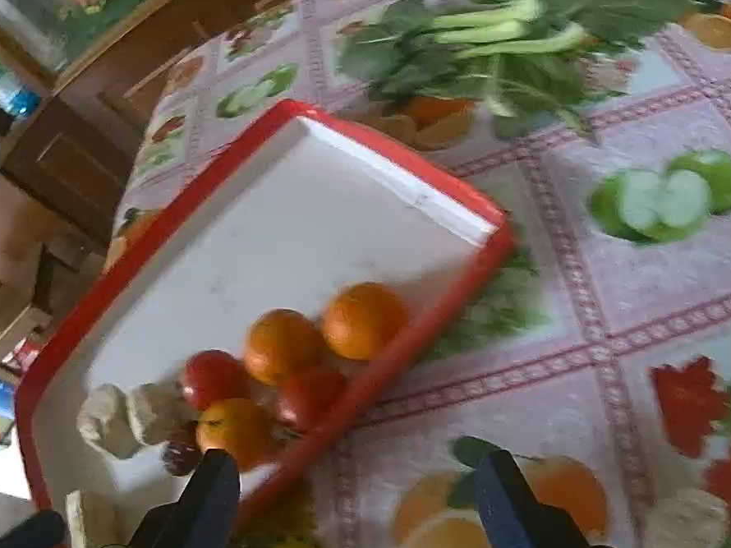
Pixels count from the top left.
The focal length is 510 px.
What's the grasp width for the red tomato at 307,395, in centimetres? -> 2.2 cm or so.
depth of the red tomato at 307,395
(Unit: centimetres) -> Roughly 20.9 cm from the viewpoint.
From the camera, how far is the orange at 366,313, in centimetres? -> Its depth is about 21.0 cm.
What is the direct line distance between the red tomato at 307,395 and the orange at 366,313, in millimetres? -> My estimate is 42 mm.
